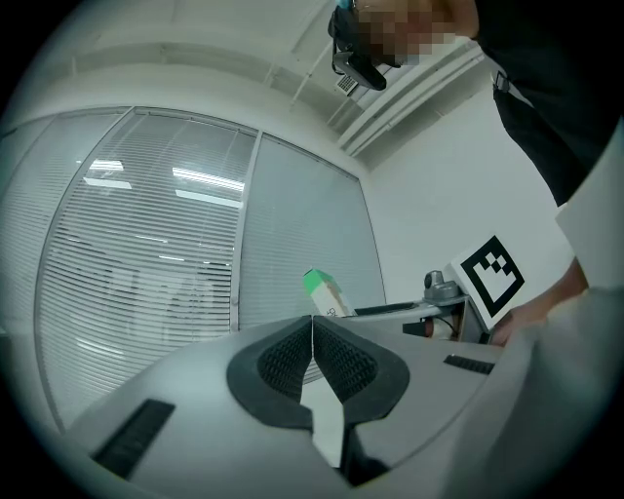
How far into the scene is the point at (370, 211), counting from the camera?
1.440 metres.

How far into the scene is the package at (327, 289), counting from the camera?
0.152 metres.

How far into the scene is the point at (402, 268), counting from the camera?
1.180 metres.

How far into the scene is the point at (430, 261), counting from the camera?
1.006 metres.

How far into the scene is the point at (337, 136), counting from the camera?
1.714 metres.

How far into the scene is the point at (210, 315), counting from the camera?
0.495 metres.

